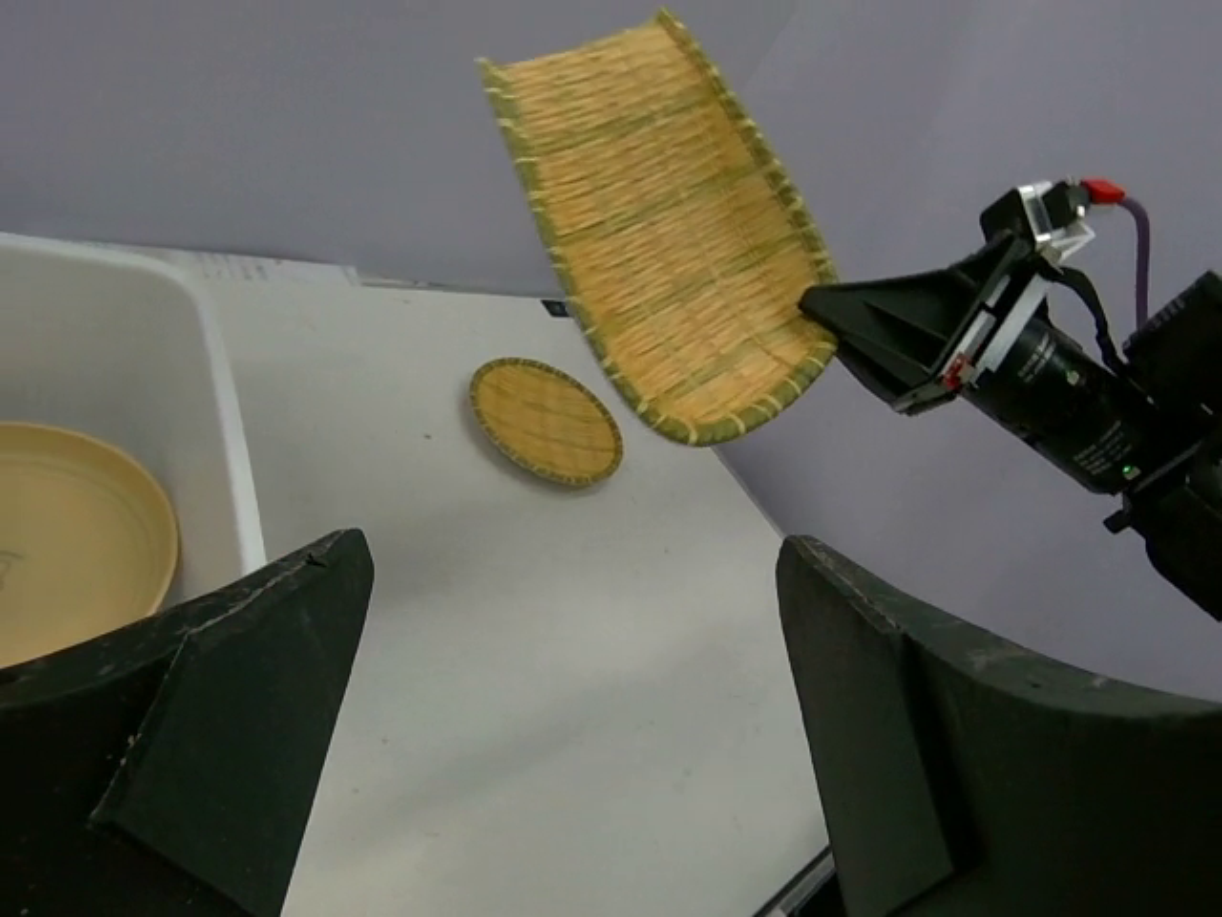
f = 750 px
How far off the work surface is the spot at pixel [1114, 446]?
38.8 centimetres
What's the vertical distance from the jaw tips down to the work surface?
38.1 centimetres
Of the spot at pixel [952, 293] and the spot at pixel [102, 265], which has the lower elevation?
the spot at pixel [102, 265]
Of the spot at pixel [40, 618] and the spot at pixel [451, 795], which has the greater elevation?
the spot at pixel [40, 618]
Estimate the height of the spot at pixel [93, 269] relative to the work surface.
16.1 centimetres
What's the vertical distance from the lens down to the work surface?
48.3 centimetres
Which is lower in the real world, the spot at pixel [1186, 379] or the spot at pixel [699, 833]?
the spot at pixel [699, 833]
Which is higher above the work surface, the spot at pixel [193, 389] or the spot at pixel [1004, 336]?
the spot at pixel [1004, 336]
